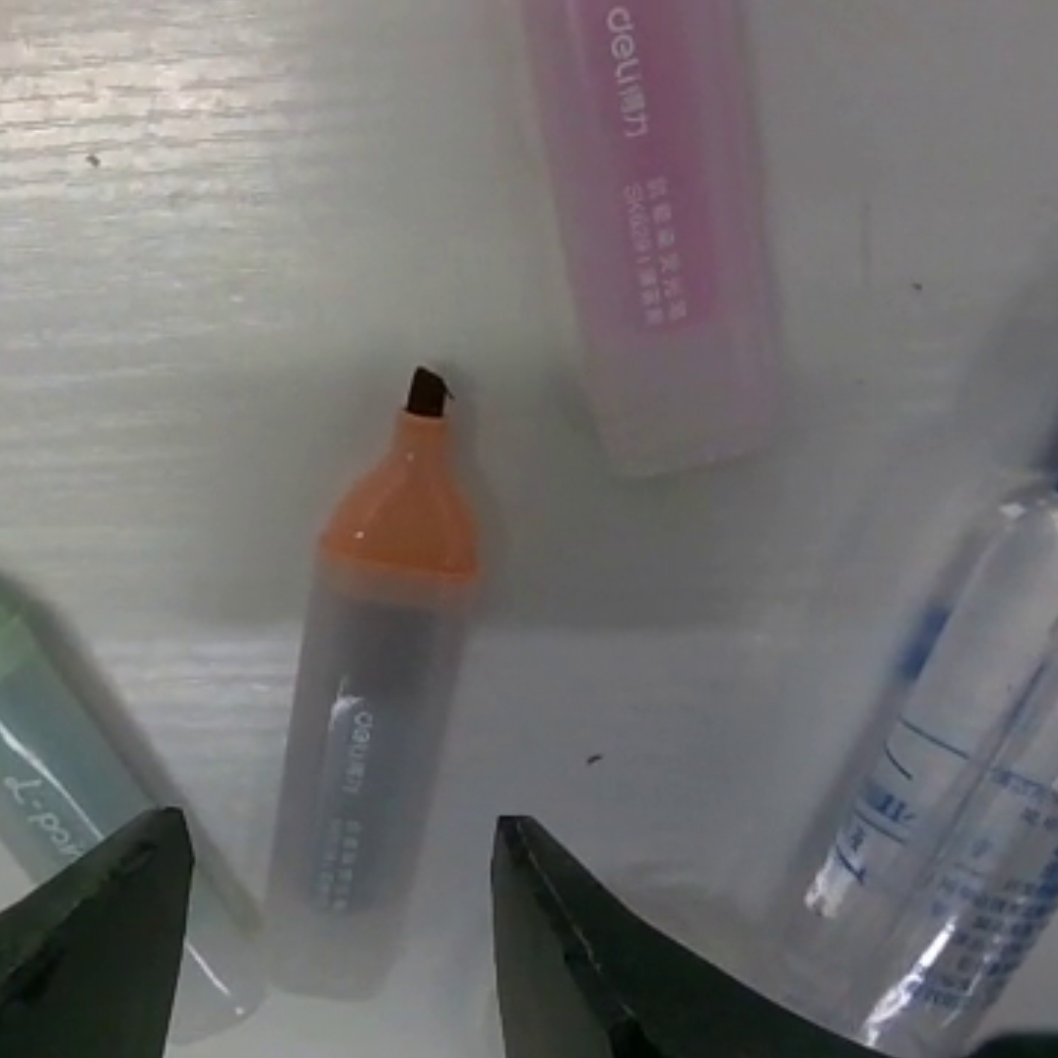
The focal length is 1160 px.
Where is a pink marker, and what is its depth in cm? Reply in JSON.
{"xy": [651, 202], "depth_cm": 14.7}
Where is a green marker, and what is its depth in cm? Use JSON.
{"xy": [13, 734], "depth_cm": 17.9}
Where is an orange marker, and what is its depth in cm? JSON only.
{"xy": [370, 734], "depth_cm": 18.4}
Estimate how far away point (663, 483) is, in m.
0.168
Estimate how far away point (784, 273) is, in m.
0.155
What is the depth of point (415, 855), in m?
0.196
